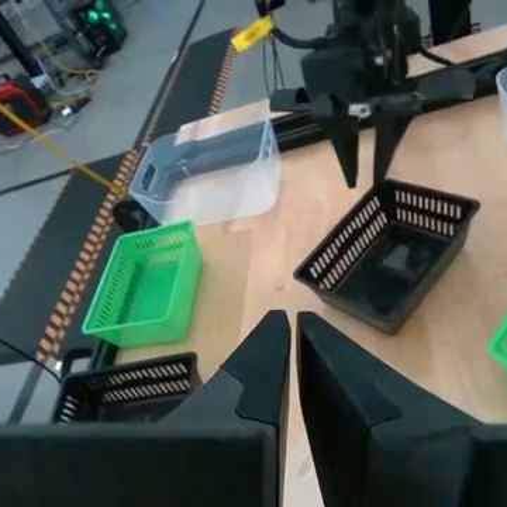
**Question:** How much left-right adjustment before the fingers are lined up with the black basket at (386, 252)? Tell me briefly.
**Answer:** Looks like 13.3 cm right.

**Question:** How far forward along the approach axis does the black basket at (386, 252) sit relative to the gripper's fingertips? Tell me briefly.
**Answer:** Roughly 36.6 cm.

